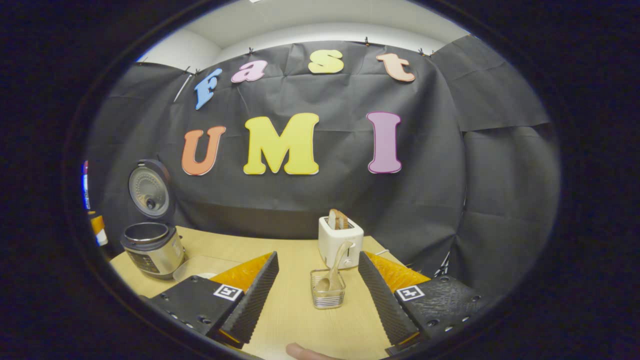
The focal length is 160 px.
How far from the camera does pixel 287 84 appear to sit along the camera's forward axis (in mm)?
647

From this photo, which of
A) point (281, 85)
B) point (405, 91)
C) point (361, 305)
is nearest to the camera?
point (361, 305)

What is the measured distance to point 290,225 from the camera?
730 mm

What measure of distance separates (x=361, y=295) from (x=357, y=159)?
548 millimetres

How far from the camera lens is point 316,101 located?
64.2 cm

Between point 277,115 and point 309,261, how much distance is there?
71.5 cm

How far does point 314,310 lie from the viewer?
11.77 inches

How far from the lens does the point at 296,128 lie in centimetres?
65.5

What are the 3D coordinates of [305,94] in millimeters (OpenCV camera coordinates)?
(-50, -545, 644)

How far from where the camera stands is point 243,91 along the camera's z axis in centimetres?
66.6

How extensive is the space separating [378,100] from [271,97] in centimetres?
51.4

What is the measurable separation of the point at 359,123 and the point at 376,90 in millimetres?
242

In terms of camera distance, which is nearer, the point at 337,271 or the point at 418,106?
the point at 337,271

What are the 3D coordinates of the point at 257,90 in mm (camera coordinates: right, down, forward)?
(-312, -627, 660)

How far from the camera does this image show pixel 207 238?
670 mm

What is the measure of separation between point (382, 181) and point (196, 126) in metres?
1.06

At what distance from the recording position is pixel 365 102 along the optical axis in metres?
0.60

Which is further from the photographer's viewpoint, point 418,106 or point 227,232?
point 227,232

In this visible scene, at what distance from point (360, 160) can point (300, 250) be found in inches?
19.09

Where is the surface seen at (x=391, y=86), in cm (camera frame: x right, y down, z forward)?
(36.2, -59.6, 56.8)

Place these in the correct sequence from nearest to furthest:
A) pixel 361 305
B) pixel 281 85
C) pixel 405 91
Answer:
pixel 361 305 → pixel 405 91 → pixel 281 85

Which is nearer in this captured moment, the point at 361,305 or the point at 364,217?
the point at 361,305

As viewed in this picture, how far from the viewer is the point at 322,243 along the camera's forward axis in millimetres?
571
